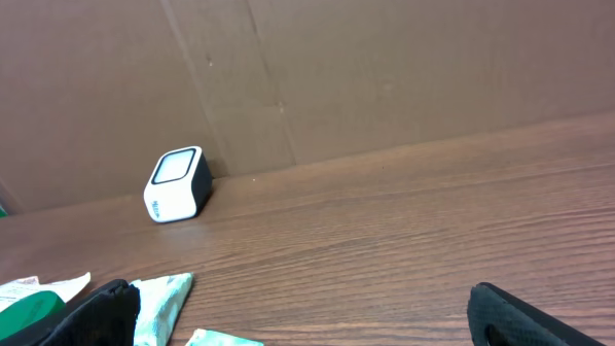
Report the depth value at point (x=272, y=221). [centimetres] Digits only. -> 49
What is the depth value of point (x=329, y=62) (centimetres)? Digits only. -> 56
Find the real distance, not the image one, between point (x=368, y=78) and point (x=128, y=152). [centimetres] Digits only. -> 53
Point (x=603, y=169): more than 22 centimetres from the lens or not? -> yes
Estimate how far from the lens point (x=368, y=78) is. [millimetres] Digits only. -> 566
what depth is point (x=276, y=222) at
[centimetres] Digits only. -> 49
